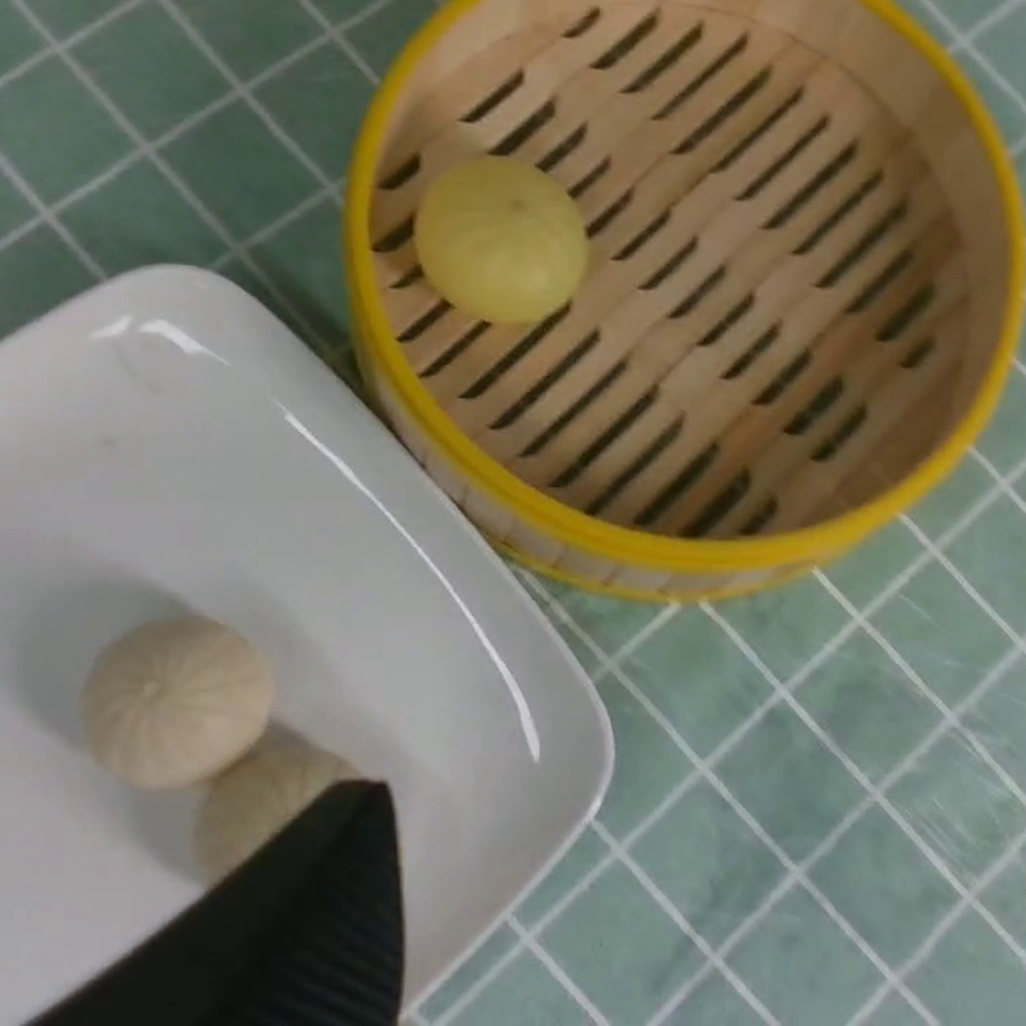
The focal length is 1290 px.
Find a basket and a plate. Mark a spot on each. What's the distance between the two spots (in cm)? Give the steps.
Basket: at (681, 436), depth ≈ 44.3 cm
Plate: at (143, 472), depth ≈ 42.2 cm
Difference across the image ≈ 17.6 cm
Depth difference = 44.3 − 42.2 = 2.1 cm
Straight-line distance = √(difference across the image² + depth difference²) = √(17.6² + 2.1²) = 17.7 cm
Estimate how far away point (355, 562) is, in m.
0.427
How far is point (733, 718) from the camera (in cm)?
44.7
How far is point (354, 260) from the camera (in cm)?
39.3
